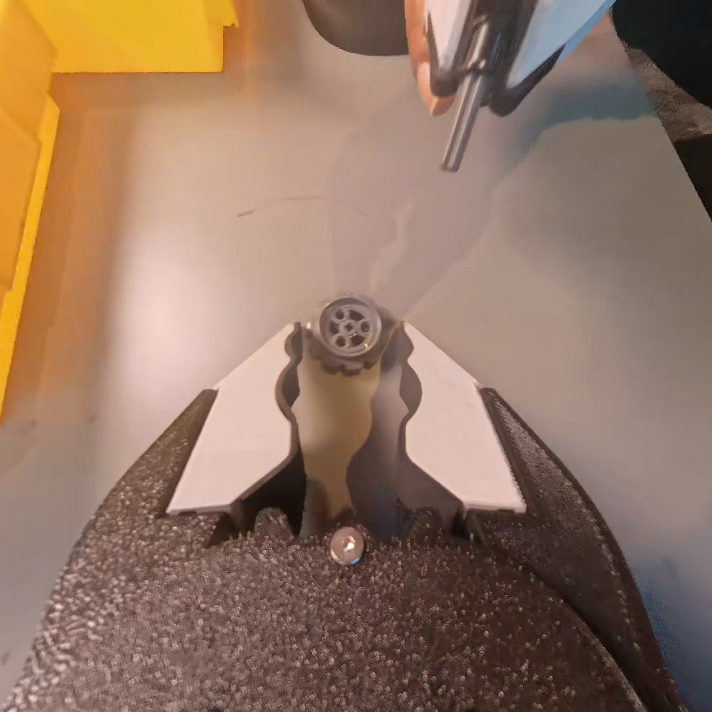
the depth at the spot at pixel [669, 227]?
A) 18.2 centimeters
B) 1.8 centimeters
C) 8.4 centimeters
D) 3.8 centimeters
A)
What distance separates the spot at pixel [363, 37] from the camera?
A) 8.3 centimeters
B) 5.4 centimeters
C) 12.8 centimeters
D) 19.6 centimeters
D)
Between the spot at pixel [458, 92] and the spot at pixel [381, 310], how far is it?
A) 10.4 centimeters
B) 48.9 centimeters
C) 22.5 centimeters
A)
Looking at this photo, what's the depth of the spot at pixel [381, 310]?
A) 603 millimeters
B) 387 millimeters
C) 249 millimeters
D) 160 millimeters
D)
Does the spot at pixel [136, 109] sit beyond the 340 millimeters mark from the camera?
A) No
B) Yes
A)
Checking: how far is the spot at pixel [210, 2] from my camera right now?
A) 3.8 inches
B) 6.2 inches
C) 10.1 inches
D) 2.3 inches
B)
